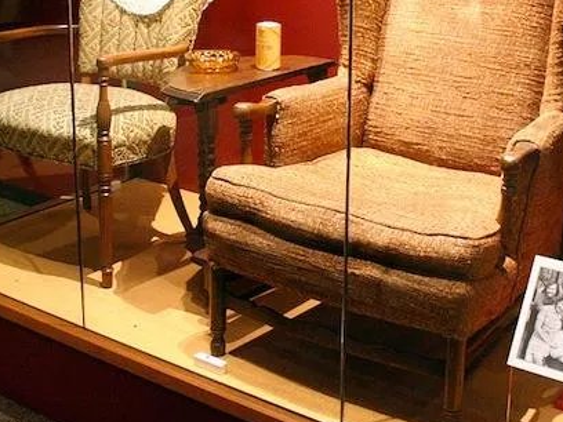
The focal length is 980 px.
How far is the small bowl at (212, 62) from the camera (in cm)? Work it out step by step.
Opposite edges: (186, 59), (240, 59)
Real span ≈ 13.5 cm
Apparent span = 240 - 186 = 54 px
Distance from the camera = focal length * real span / apparent span = 980 * 13.5 / 54 = 245.0 cm
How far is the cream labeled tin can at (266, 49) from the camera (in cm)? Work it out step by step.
Opposite edges: (268, 20), (267, 71)
Real span ≈ 12.8 cm
Apparent span = sqrt((268 - 267)^2 + (71 - 20)^2) = 51 px
Distance from the camera = focal length * real span / apparent span = 980 * 12.8 / 51 = 246.0 cm
